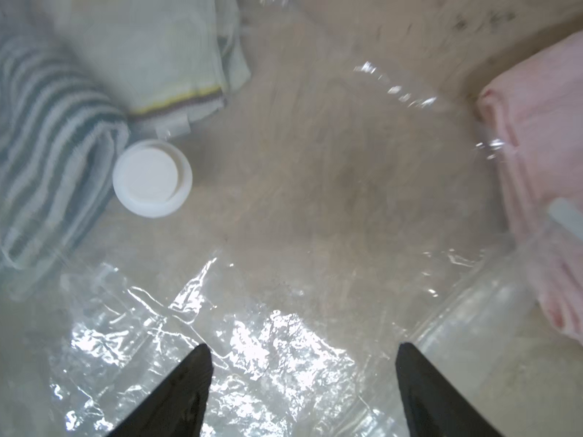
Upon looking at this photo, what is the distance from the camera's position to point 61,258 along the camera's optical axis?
0.246m

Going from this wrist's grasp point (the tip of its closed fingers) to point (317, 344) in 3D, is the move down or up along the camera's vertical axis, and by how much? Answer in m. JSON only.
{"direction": "down", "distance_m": 0.042}

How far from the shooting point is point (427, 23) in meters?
0.194

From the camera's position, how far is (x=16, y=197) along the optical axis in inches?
8.09

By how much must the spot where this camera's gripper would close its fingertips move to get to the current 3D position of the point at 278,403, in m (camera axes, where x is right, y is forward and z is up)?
(-0.015, 0.100, -0.086)

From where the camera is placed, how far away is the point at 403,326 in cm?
18.1

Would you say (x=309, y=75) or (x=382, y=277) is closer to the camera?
(x=382, y=277)

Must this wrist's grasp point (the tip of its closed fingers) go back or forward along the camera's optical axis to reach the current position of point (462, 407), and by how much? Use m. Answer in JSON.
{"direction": "back", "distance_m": 0.033}

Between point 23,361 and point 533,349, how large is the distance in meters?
0.434

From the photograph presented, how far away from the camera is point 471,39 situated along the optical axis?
186 mm

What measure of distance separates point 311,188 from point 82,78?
7.93 inches

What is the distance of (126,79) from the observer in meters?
0.212

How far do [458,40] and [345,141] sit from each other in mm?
115

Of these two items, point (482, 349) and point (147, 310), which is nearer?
point (482, 349)

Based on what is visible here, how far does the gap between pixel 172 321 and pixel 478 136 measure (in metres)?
0.287

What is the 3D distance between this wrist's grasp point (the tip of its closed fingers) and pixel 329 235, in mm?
112

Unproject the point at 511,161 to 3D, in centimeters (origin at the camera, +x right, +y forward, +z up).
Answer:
(14.3, 15.2, 3.5)

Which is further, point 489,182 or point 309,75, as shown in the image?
point 309,75

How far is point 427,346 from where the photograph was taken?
0.581ft

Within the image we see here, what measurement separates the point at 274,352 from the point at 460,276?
0.153 m

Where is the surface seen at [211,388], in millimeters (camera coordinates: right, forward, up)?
(-66, 207, -132)

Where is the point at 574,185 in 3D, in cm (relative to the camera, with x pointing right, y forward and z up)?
(17.5, 14.3, 1.9)

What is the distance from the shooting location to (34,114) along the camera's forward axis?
194 mm

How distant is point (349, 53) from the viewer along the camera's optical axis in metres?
0.205

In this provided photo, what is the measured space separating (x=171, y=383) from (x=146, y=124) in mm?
212
